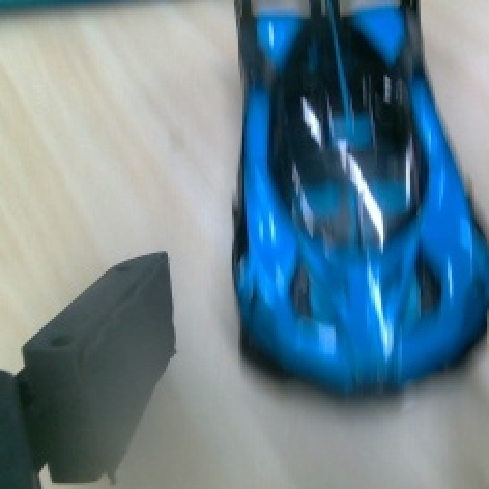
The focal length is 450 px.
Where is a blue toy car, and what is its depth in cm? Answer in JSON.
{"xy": [363, 257], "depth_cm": 11.7}
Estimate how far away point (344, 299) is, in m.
0.114
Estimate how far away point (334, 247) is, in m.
0.119
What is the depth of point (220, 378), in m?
0.126
